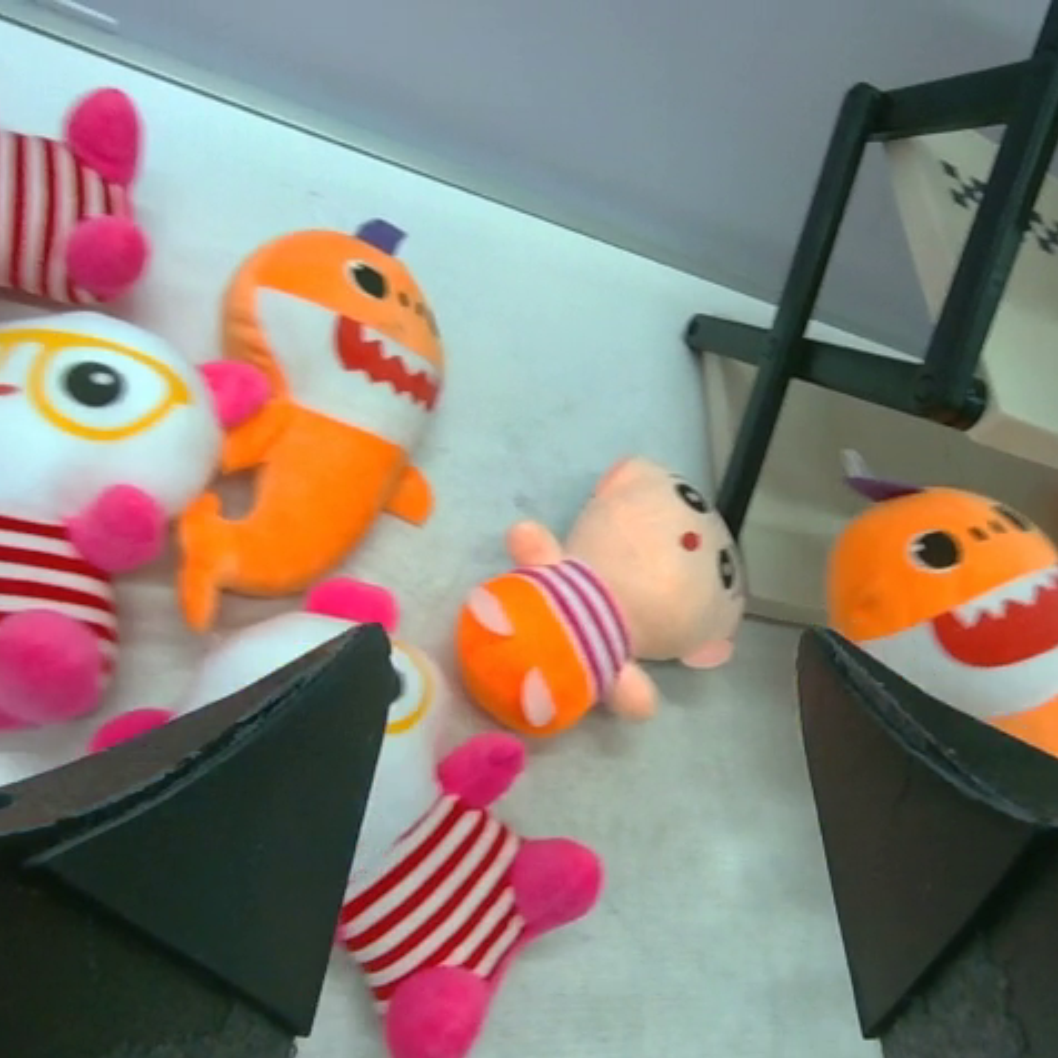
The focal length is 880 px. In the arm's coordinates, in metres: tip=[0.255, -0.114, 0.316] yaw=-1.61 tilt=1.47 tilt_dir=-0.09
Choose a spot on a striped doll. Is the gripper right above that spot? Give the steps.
Striped doll: pixel (32, 216)
Going straight down, the gripper lands at: (299, 910)
Error right in the picture ≈ -0.191 m
Error up in the picture ≈ 0.274 m
Picture right, in the arm's axes = (cos(yaw), sin(yaw)) = (cos(-1.61), sin(-1.61)) = (-0.039, -0.999)
Picture up, in the arm's axes = (-sin(yaw), cos(yaw)) = (0.999, -0.039)
Move = error right × picture right + error up × picture up = -0.191 × (-0.039, -0.999) + 0.274 × (0.999, -0.039) = (0.281, 0.180) m
Target = tip + move = (0.255, -0.114) + (0.281, 0.180) = (0.536, 0.066) m
Distance to move = √(0.281² + 0.180²) = 0.334 m
Lined up (within 0.02 m)? 0.334 ≥ 0.02, so no
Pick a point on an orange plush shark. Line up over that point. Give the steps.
Orange plush shark: pixel (327, 312)
Going straight down, the gripper lands at: (299, 910)
Error right in the picture ≈ -0.056 m (measured in the arm's xy plane; from this camera angle, the point appears right of the landing spot)
Error up in the picture ≈ 0.249 m
Picture right, in the arm's axes = (cos(yaw), sin(yaw)) = (cos(-1.61), sin(-1.61)) = (-0.039, -0.999)
Picture up, in the arm's axes = (-sin(yaw), cos(yaw)) = (0.999, -0.039)
Move = error right × picture right + error up × picture up = -0.056 × (-0.039, -0.999) + 0.249 × (0.999, -0.039) = (0.251, 0.046) m
Target = tip + move = (0.255, -0.114) + (0.251, 0.046) = (0.506, -0.068) m
Distance to move = √(0.251² + 0.046²) = 0.255 m
Lined up already (within 0.02 m)? 0.255 ≥ 0.02, so no
